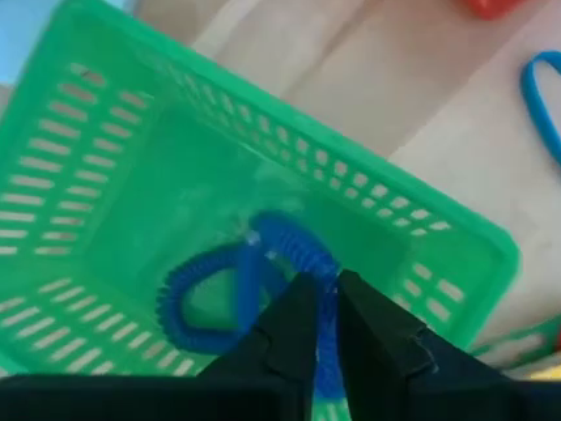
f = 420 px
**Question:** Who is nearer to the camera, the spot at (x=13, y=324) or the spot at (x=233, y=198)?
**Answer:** the spot at (x=13, y=324)

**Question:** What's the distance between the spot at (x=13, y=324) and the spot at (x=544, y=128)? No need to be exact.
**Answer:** 8 inches

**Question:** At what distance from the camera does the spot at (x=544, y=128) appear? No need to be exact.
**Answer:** 6 inches

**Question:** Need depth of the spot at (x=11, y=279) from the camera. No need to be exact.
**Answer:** 6 inches

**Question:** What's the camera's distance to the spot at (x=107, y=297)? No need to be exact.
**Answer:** 7 inches

